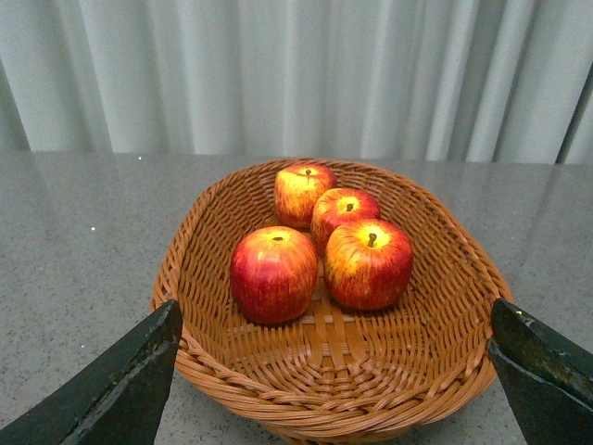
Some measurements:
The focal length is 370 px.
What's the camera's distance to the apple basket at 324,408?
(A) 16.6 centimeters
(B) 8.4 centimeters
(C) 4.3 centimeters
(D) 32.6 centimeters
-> (A) 16.6 centimeters
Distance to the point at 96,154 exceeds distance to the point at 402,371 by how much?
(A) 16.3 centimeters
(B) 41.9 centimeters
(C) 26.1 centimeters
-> (B) 41.9 centimeters
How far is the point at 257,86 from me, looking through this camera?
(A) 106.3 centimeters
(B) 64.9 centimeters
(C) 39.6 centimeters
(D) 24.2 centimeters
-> (B) 64.9 centimeters
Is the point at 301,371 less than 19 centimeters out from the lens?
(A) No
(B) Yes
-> (A) No
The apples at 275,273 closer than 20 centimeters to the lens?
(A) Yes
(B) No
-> (B) No
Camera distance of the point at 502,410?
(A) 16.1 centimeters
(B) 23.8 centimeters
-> (B) 23.8 centimeters
